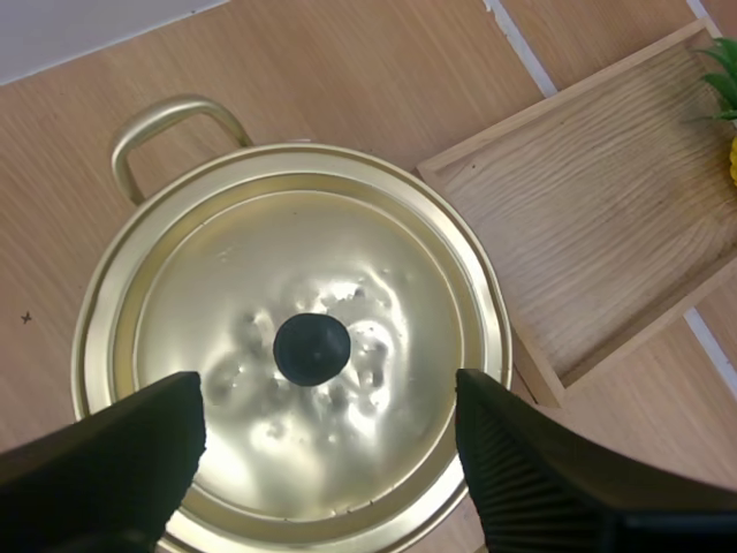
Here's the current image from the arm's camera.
the round black knob @ [311, 342]_width ... 27 millimeters
the round black knob @ [311, 342] camera range ... 153 millimeters
